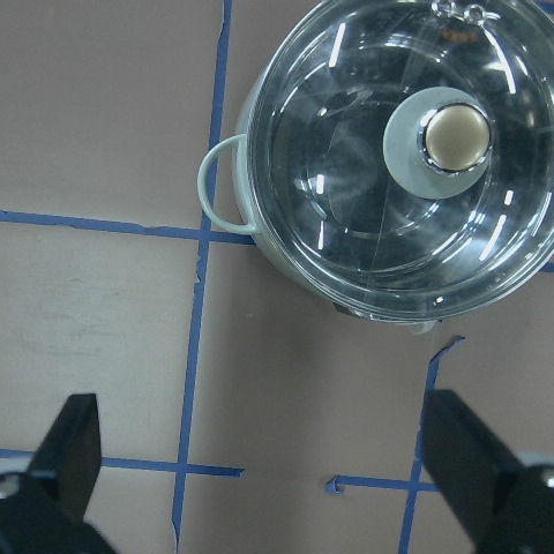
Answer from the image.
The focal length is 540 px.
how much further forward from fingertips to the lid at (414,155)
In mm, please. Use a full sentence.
The gripper's remaining advance to be level with the lid at (414,155) is 189 mm.
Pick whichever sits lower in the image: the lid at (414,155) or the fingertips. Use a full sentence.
The fingertips are lower in the image.
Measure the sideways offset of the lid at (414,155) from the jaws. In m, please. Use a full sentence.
The left-right offset of the lid at (414,155) with respect to the end effector is 0.102 m to the right.
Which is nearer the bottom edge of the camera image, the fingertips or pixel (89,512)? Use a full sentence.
Pixel (89,512) is closer to the bottom edge than the fingertips.
